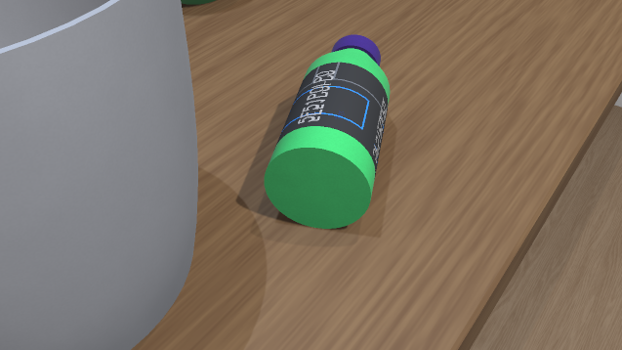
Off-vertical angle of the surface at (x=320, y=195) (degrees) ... 0°
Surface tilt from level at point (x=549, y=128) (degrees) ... 0°
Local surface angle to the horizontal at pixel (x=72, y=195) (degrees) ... 88°
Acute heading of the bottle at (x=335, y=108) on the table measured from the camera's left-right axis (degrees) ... 78°
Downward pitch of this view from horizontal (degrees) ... 42°
